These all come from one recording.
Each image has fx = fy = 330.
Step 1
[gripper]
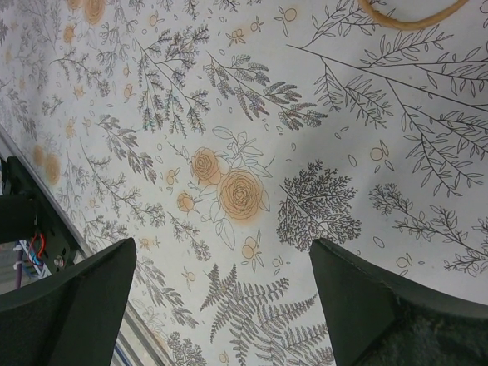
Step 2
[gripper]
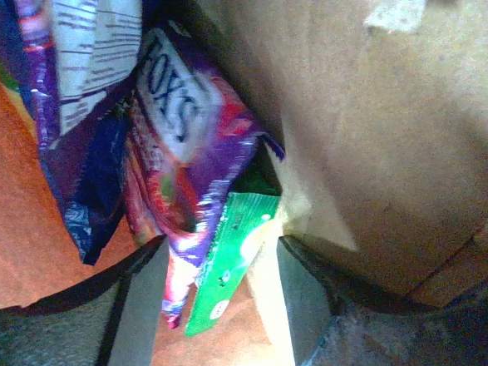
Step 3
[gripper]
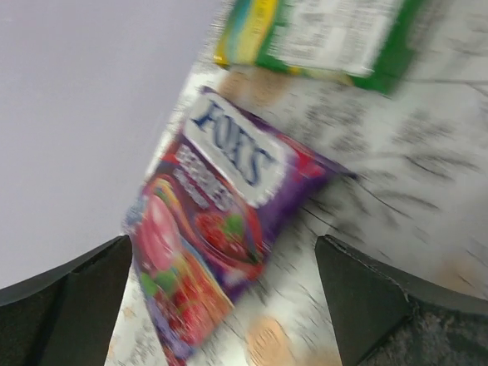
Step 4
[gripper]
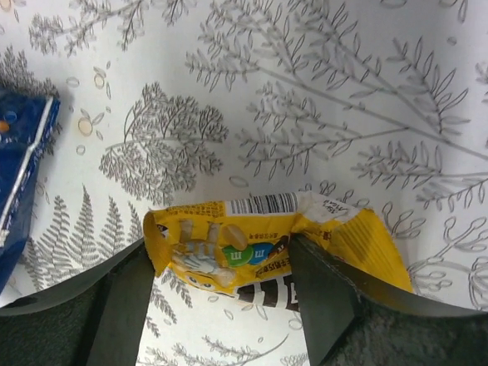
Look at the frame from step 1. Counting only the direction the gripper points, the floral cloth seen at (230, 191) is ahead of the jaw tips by nine centimetres.
